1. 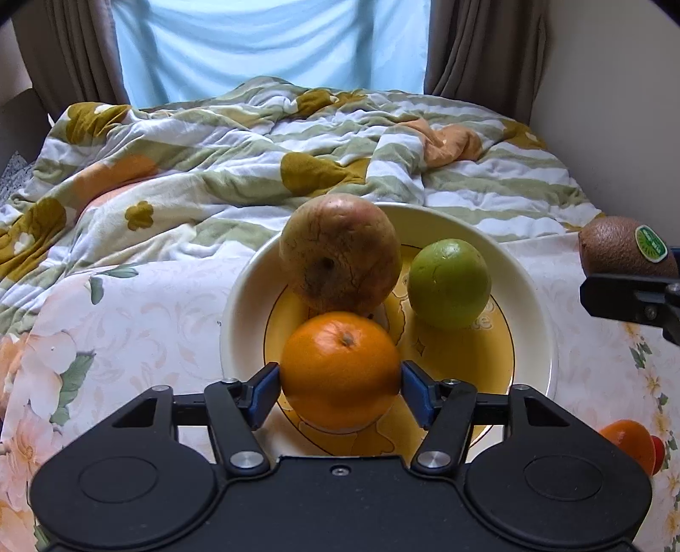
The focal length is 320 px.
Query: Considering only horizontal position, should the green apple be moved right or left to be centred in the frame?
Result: Left.
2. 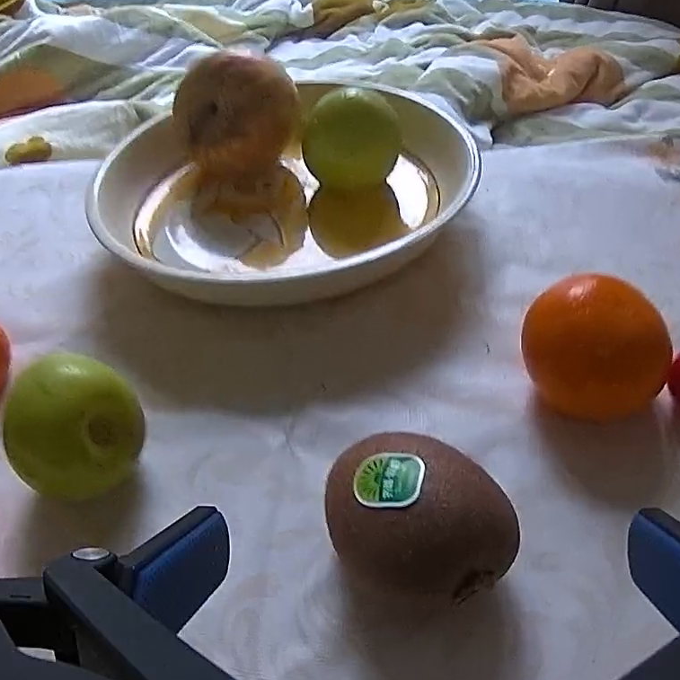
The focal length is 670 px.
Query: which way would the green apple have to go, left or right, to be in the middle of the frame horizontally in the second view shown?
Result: Right.
